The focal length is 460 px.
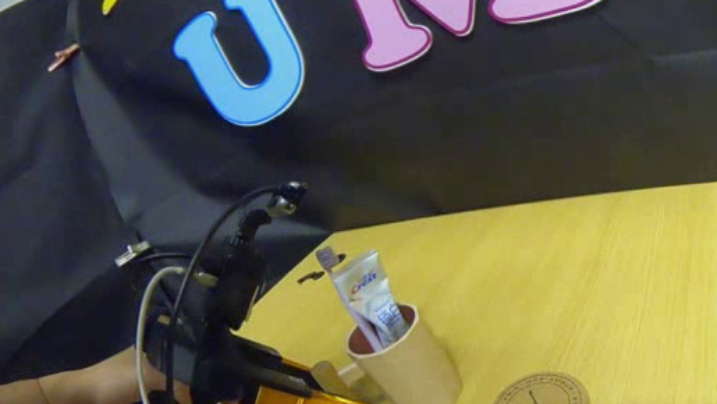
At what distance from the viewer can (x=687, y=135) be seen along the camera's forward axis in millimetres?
484

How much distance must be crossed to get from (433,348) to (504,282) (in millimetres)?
196

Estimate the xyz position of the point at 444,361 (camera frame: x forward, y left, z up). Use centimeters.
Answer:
(38.3, -7.3, -16.6)

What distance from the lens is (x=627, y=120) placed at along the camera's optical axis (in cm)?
53.1

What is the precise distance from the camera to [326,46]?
0.735 metres

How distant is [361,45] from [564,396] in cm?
63.7

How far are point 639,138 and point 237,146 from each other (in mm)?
814

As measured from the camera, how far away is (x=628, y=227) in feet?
1.633

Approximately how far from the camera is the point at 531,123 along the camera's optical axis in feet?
2.048

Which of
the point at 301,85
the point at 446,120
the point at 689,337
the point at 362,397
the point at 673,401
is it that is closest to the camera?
the point at 673,401

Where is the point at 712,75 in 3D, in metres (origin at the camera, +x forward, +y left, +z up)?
(0.416, -0.414, 0.209)

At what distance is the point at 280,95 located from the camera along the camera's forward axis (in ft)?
2.761

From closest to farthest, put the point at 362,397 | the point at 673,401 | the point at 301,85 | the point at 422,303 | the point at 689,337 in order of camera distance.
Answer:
the point at 673,401 < the point at 689,337 < the point at 362,397 < the point at 422,303 < the point at 301,85

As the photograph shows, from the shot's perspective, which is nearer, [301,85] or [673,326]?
[673,326]

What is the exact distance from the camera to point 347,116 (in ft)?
2.646

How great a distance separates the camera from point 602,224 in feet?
1.770

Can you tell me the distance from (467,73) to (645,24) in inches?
10.49

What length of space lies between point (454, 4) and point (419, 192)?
403 millimetres

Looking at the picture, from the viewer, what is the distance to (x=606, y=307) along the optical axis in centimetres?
38.1

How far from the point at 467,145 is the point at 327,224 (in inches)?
17.49

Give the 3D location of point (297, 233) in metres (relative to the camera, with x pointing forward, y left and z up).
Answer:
(1.110, 0.155, -0.081)

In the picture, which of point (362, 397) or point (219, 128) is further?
point (219, 128)

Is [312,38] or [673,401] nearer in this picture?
[673,401]
